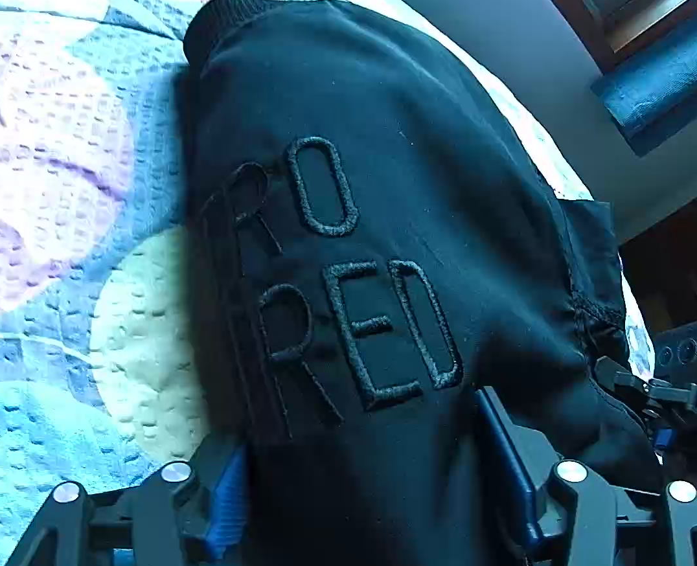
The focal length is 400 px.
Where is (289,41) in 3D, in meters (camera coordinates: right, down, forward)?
(-0.023, -0.090, 0.129)

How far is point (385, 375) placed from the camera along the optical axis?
8.8 cm

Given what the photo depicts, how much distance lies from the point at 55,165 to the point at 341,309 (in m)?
0.123

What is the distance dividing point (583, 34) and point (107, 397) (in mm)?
1086

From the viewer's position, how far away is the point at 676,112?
2.420 feet

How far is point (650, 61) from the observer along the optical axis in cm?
71.7

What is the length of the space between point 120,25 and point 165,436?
20.2 centimetres

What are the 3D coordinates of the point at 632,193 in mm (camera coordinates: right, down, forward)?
(1293, -424, 1462)

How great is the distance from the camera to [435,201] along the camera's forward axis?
12.3cm

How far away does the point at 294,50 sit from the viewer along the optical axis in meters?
0.125

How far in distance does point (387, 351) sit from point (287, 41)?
117mm

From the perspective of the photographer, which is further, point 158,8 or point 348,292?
point 158,8

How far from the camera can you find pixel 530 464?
0.248 ft

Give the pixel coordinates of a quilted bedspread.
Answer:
[0, 198]

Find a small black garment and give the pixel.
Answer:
[376, 237]

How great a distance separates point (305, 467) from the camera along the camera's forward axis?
8.4cm

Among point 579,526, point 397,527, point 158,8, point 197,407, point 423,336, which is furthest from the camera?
point 158,8

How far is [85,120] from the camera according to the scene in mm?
130

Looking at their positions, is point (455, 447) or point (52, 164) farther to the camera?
point (52, 164)
